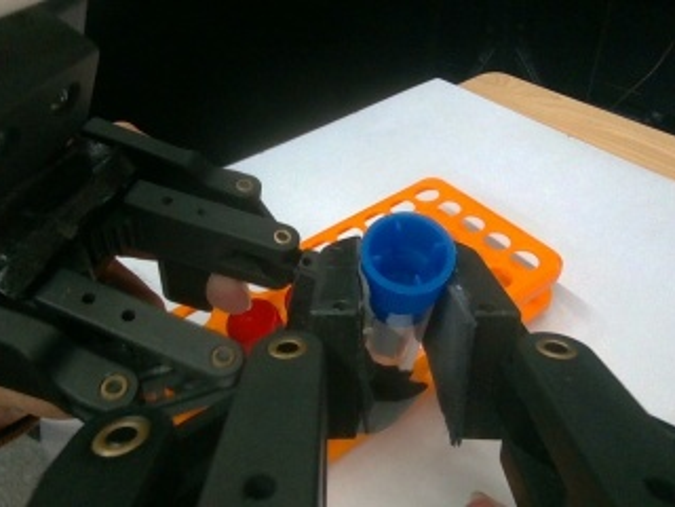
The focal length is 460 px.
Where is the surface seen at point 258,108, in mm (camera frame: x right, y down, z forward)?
(-184, -339, 1077)

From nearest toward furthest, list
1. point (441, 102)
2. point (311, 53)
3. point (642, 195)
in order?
point (642, 195) → point (441, 102) → point (311, 53)

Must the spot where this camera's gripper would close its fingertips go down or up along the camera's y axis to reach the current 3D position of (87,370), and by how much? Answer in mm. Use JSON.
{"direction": "down", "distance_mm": 20}

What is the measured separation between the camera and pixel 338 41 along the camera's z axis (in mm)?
1170

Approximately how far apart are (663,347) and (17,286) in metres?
0.317

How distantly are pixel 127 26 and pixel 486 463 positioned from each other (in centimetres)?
88.1

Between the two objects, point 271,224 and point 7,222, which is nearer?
point 7,222

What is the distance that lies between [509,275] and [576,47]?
1.409 metres

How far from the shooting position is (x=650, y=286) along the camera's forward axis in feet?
0.986

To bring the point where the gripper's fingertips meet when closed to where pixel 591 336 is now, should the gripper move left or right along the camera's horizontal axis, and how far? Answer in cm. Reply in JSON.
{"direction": "right", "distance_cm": 14.7}

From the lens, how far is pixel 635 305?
0.958 ft

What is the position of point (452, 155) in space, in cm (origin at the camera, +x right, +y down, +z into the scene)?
(11.4, -9.7, 44.9)

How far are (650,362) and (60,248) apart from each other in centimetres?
30.0

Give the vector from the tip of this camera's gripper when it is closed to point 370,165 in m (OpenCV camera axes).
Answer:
(0.021, -0.094, 0.345)

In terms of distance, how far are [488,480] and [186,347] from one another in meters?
0.192

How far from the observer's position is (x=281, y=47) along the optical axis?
1054 mm

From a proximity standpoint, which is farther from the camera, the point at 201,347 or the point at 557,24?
the point at 557,24

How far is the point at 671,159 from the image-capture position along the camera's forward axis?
1.388 feet

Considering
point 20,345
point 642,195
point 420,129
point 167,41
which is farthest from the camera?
point 167,41

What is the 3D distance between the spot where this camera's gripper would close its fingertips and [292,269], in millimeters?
37

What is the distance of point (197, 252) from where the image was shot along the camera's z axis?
13.9 cm

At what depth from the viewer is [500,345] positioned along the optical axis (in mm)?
70

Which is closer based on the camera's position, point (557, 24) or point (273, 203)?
point (273, 203)

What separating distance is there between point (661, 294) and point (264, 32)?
0.956 m

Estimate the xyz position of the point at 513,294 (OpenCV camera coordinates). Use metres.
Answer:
(0.099, 0.023, 0.253)

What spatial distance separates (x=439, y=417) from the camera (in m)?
0.261

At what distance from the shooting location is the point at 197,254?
0.140 meters
